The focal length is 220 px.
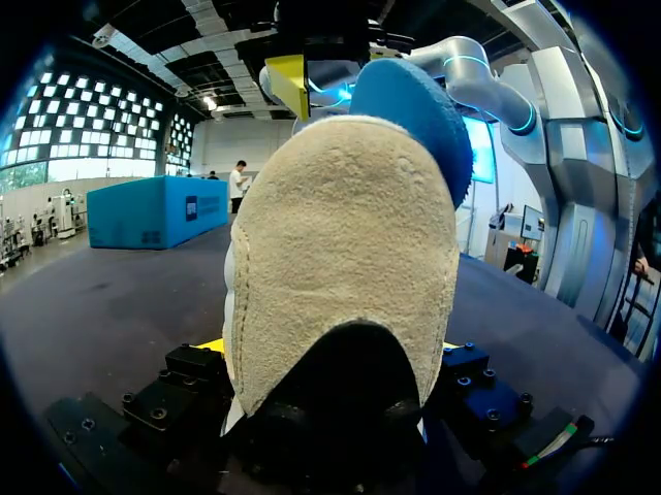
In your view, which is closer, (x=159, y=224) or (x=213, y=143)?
(x=159, y=224)

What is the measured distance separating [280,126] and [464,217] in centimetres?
551.3

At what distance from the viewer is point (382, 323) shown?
5.0cm

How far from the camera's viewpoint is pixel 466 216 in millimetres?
2772

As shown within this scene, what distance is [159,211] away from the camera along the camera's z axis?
1.007ft

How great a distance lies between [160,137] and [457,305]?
7.312 meters

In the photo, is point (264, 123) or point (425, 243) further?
point (264, 123)

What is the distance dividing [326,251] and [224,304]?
17.2 cm

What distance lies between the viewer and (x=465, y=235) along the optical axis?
285.9 cm

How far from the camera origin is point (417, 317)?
2.06 inches

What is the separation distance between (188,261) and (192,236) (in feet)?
0.588

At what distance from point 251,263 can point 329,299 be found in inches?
0.86

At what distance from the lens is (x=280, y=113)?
552.8 cm

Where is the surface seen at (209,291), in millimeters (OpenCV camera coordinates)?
(-127, 41, 206)

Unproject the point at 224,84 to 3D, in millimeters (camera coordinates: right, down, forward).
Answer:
(-2732, -4433, 3966)

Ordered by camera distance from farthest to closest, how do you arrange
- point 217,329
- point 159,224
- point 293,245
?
point 159,224 > point 217,329 > point 293,245

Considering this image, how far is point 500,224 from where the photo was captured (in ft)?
7.419

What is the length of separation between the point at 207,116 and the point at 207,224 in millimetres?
7233

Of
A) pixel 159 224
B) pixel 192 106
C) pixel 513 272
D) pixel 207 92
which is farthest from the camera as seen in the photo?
pixel 192 106

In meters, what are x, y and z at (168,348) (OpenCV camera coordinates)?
(-0.113, 0.068, 0.113)

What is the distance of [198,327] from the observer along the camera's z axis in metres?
0.145

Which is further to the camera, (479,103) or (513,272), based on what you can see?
(513,272)

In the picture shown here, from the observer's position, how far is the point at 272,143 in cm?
569.7
